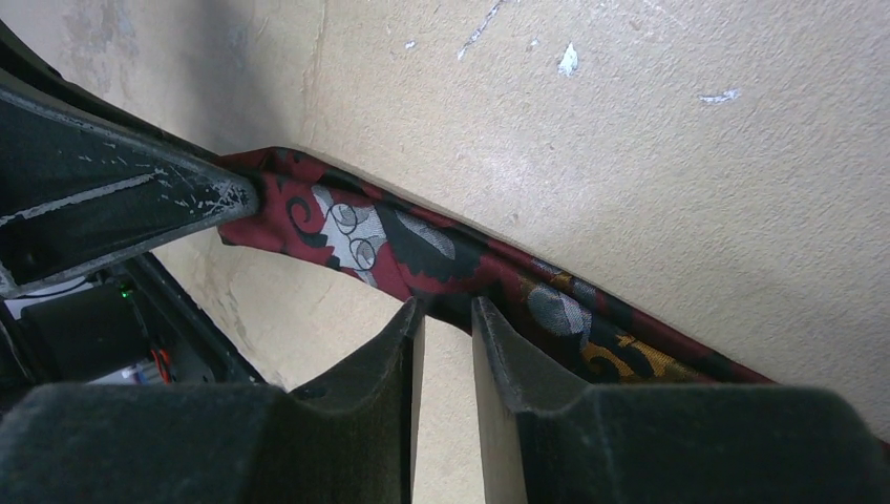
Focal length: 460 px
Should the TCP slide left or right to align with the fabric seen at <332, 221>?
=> The answer is left.
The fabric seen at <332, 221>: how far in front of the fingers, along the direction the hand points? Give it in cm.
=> 3.7 centimeters ahead.
